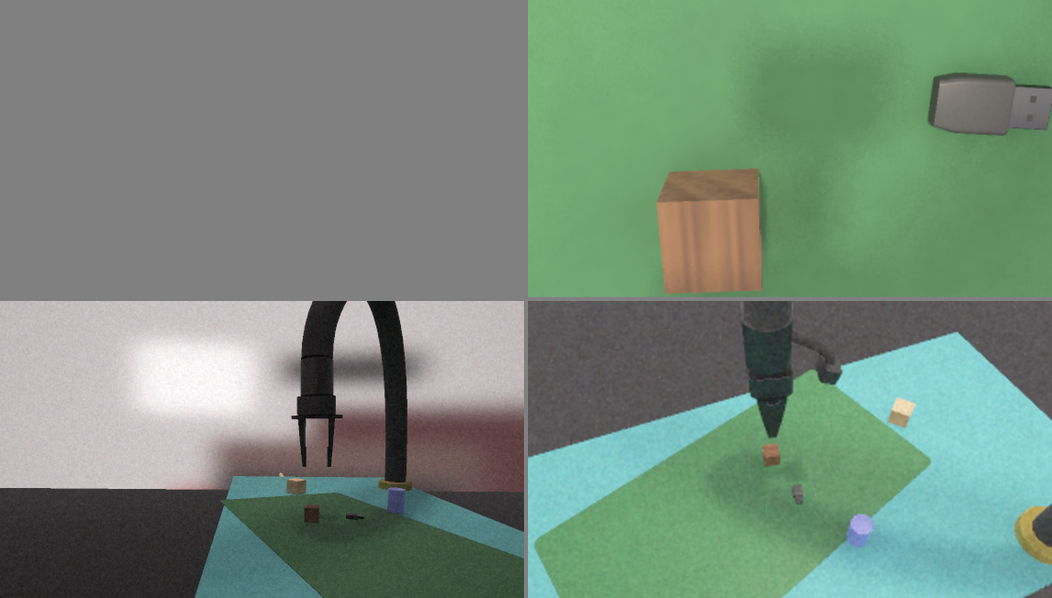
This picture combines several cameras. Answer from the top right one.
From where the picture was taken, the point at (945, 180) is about 8.4 inches away.
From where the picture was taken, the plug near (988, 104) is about 7.8 inches away.
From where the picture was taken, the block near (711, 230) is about 7.3 inches away.
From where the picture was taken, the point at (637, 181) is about 8.2 inches away.
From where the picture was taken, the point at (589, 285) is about 8.6 inches away.
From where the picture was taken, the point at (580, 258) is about 8.5 inches away.
